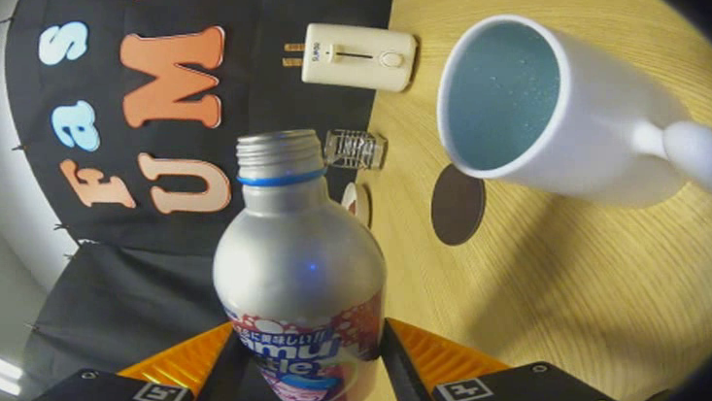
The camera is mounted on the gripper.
pixel x=214, y=2 depth (m): 0.582
pixel x=59, y=153 depth (m): 0.802
lens-to-pixel x=282, y=41 distance (m): 0.700
pixel x=167, y=256 depth estimate (m): 1.314
depth reading for pixel x=201, y=185 (m): 1.033
pixel x=160, y=76-to-pixel x=39, y=282 depth gap (m): 0.803
